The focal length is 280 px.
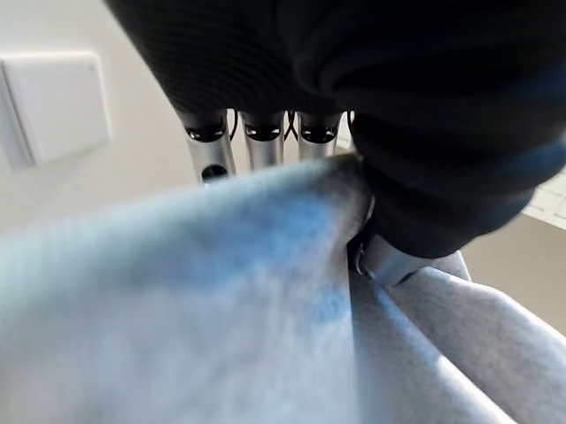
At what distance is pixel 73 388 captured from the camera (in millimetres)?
61

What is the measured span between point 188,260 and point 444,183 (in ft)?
0.219

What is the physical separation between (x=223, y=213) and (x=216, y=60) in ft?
0.126

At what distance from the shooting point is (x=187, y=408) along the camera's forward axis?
0.068m

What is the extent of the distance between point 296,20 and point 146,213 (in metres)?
0.058

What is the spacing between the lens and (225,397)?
0.072 metres

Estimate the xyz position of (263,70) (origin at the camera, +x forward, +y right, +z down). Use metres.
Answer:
(0.071, -0.005, -0.035)

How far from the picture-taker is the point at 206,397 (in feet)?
0.232

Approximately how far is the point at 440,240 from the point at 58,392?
10.2 centimetres

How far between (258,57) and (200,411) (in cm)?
8.9

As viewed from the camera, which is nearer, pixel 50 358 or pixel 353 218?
pixel 50 358

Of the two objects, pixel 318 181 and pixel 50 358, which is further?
pixel 318 181

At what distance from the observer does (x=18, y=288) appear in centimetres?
6.4

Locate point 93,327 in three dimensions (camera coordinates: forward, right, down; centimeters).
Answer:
(6.6, -4.5, 2.8)

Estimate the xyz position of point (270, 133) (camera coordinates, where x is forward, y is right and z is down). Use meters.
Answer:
(0.132, -0.006, -0.037)

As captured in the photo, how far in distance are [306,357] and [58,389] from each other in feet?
0.201

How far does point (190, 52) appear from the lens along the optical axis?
0.067m

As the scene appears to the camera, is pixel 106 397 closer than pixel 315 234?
Yes

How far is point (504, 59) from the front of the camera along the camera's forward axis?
4.5 cm

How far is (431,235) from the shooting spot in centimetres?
7.7

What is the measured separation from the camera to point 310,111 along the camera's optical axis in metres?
0.090
